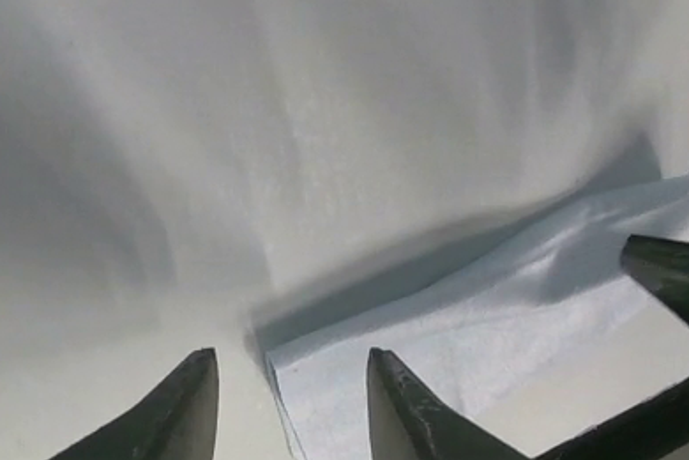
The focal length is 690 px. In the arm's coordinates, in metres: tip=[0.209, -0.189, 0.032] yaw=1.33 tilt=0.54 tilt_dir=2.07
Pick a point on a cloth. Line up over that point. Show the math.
Cloth: at (548, 292)
Spot straight below the gripper: (248, 293)
Gap right in the image: about 0.098 m
Gap up in the image: about -0.024 m
Image right, in the arm's axes = (cos(yaw), sin(yaw)) = (cos(1.33), sin(1.33)) = (0.238, 0.971)
Image up, in the arm's axes = (-sin(yaw), cos(yaw)) = (-0.971, 0.238)
Move = gap right * image right + gap up * image up = 0.098 * (0.238, 0.971) + (-0.024) * (-0.971, 0.238) = (0.047, 0.089) m
Target = tip + move = (0.209, -0.189) + (0.047, 0.089) = (0.256, -0.100) m
Length of the move = sqrt(0.047^2 + 0.089^2) = 0.101 m
Lined up before the move (within 0.02 m)? 0.101 >= 0.02, so no
